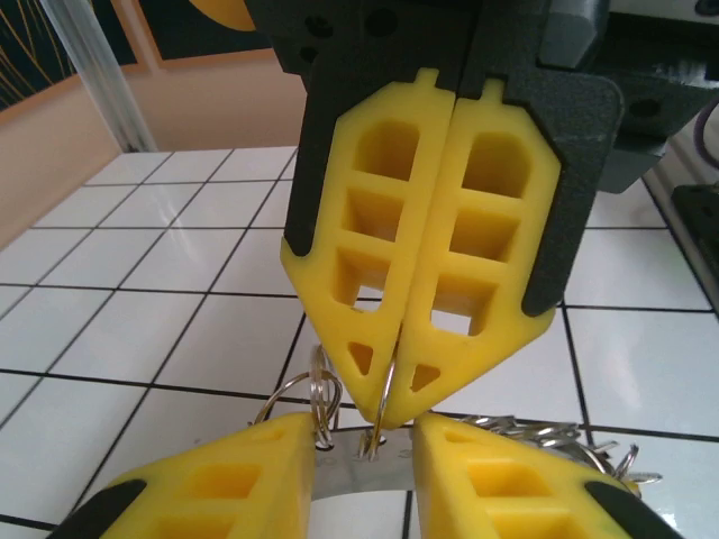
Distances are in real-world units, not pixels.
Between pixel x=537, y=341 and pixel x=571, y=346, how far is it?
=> 2.2 centimetres
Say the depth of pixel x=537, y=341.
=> 31.3 centimetres
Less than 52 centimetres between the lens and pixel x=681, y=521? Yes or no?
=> yes
